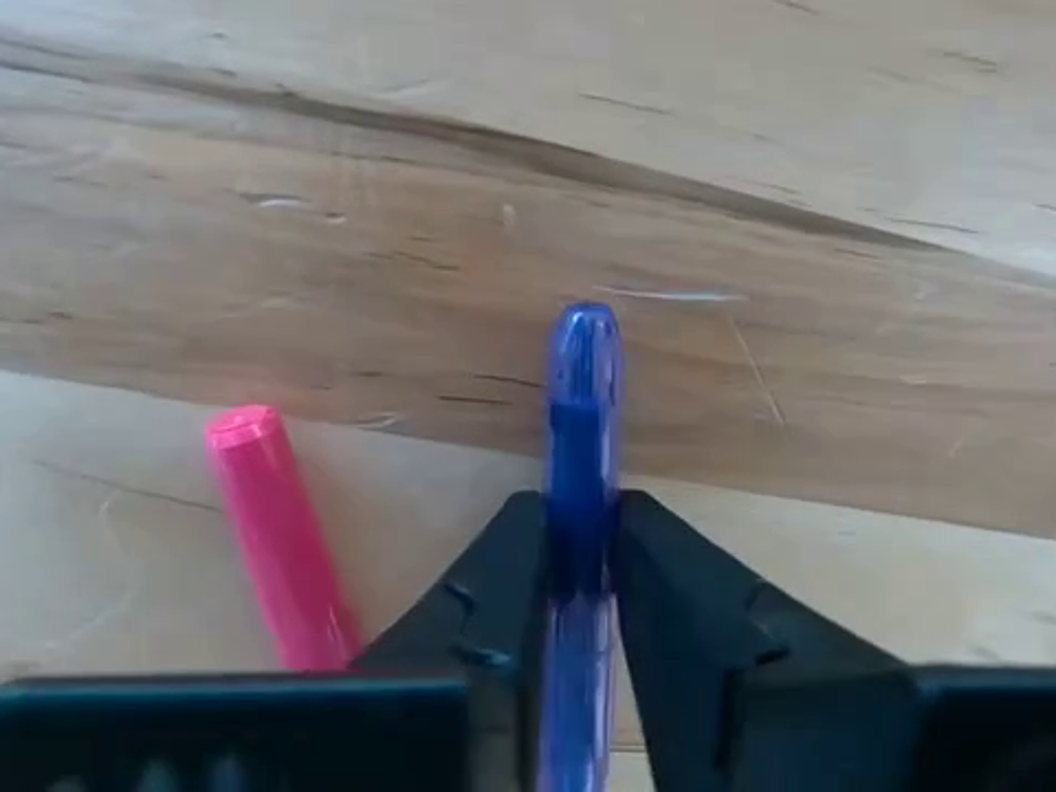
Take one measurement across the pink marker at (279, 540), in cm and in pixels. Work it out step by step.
Actual span ≈ 1.1 cm
Opposite edges: (243, 553), (320, 526)
Apparent span = sqrt((320 - 243)^2 + (553 - 526)^2) = 82 px
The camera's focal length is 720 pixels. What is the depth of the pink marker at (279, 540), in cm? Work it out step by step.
Distance = focal length * actual span / apparent span = 720 * 1.1 / 82 = 9.7 cm
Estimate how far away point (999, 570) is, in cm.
12.5
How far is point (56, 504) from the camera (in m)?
0.09
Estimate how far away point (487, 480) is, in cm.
10.3
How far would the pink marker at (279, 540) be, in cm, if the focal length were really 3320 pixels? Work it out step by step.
Distance = focal length * actual span / apparent span = 3320 * 1.1 / 82 = 44.5 cm
